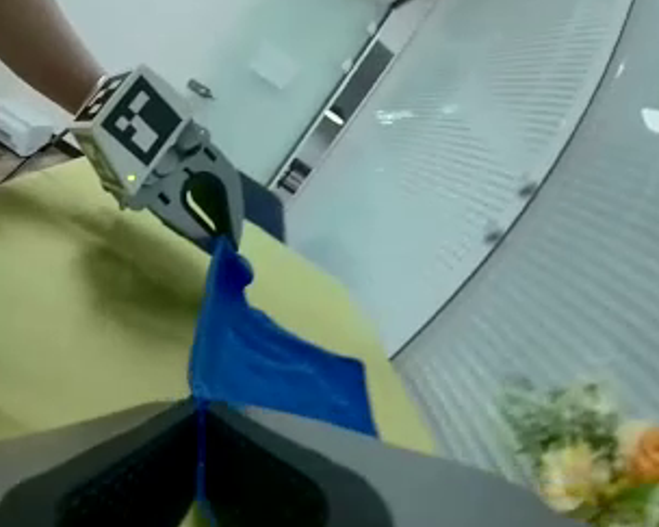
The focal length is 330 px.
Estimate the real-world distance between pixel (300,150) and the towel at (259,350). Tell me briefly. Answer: Around 223.8 centimeters, point to point.
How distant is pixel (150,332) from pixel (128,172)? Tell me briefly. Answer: That's roughly 12.9 centimeters.
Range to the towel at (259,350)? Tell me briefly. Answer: Roughly 31.3 centimeters.
